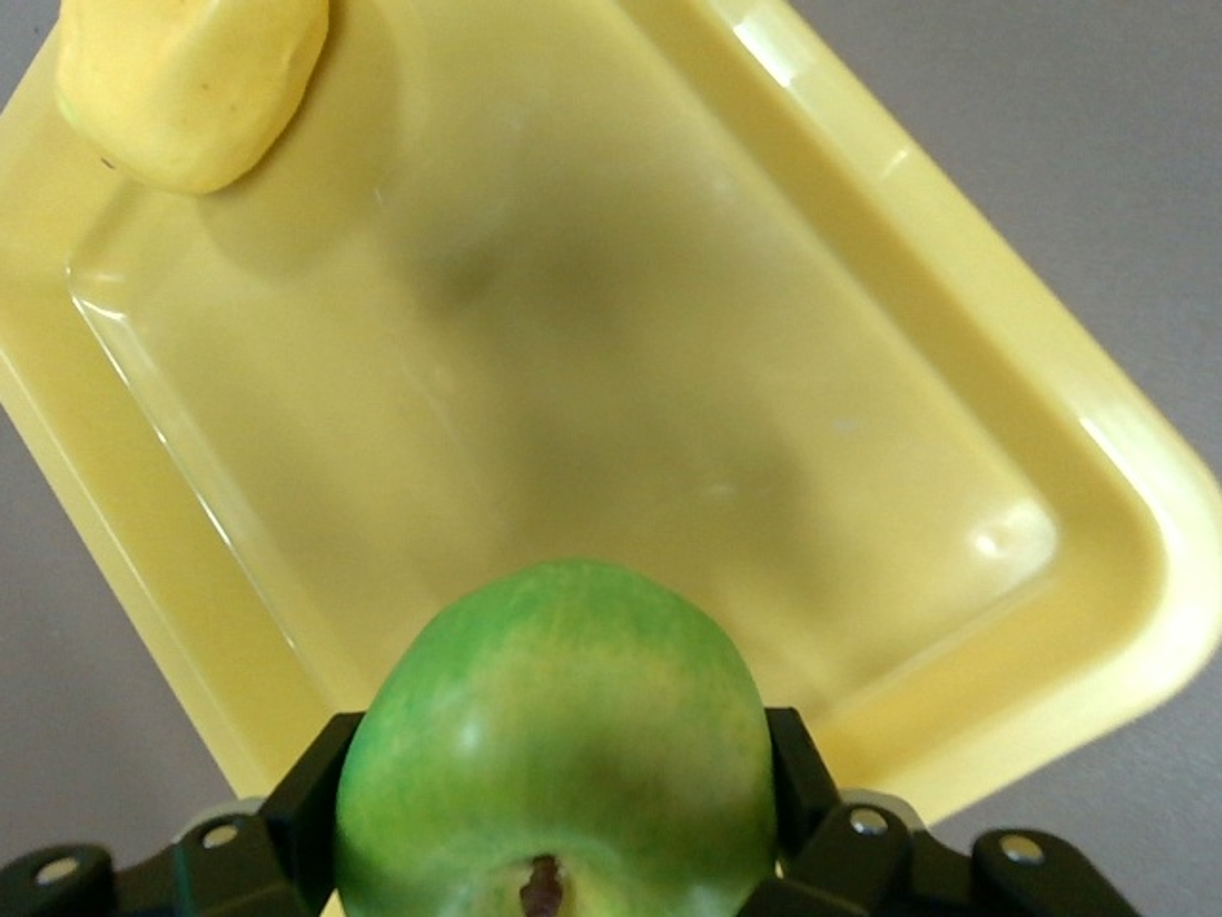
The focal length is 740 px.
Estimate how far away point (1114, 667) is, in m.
0.15
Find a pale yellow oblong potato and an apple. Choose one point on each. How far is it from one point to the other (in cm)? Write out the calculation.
Pale yellow oblong potato: at (184, 90), depth ~ 20.2 cm
Apple: at (562, 753), depth ~ 11.5 cm
Difference in the image plane ~ 18.5 cm
Depth difference = 20.2 - 11.5 = 8.7 cm
Straight-line distance = sqrt(difference in the image plane**2 + depth difference**2) = sqrt(18.5**2 + 8.7**2) = 20.4 cm
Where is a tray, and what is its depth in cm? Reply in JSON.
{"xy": [600, 277], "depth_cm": 20.7}
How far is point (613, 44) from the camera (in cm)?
19.8
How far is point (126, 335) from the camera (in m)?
0.28
